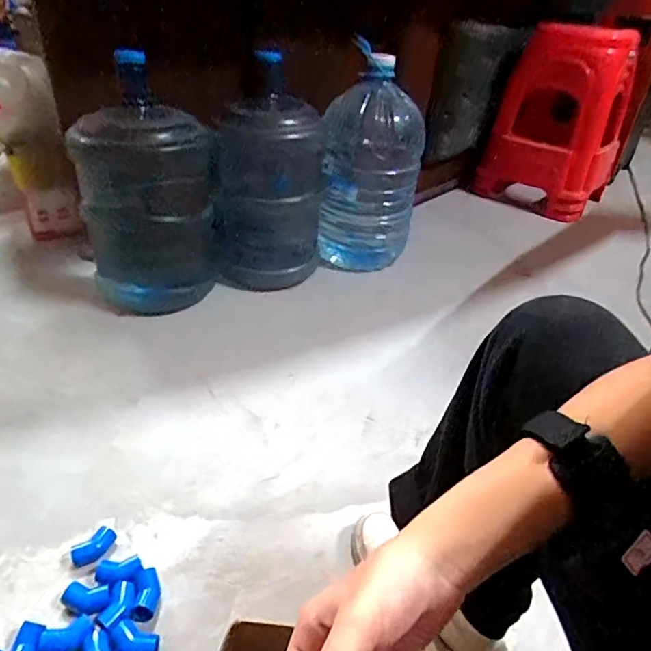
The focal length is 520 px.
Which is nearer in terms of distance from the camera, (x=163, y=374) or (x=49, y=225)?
(x=163, y=374)

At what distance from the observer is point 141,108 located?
932 millimetres

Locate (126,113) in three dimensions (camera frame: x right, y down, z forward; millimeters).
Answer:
(-362, -384, 951)

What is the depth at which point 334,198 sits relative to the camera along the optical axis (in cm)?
120.4

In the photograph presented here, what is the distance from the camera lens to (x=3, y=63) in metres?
1.106

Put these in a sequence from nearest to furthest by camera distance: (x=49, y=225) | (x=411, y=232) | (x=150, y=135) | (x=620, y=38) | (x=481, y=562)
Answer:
(x=481, y=562) → (x=150, y=135) → (x=620, y=38) → (x=49, y=225) → (x=411, y=232)

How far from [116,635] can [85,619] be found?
43 millimetres

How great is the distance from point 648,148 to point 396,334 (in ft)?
4.582

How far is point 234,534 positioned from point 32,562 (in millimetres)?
251

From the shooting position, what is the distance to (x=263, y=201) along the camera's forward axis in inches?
43.84

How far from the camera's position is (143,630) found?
0.606 m

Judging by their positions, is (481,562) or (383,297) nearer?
(481,562)

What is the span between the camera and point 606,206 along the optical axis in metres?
1.731

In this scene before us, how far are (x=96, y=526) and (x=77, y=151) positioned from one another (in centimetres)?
65.5

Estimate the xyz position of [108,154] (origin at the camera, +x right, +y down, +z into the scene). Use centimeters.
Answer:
(-39.7, -31.2, 95.9)

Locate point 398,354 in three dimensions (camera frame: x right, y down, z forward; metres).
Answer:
(0.144, 0.058, 1.039)

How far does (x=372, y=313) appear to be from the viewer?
1449mm

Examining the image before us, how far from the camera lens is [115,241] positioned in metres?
1.052

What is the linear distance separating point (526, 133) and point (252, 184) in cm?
79.8

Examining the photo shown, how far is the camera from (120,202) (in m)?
1.013

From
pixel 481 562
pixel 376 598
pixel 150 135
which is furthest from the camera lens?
pixel 150 135

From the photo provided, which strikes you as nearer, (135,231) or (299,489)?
(299,489)

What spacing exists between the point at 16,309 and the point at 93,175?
0.356 metres
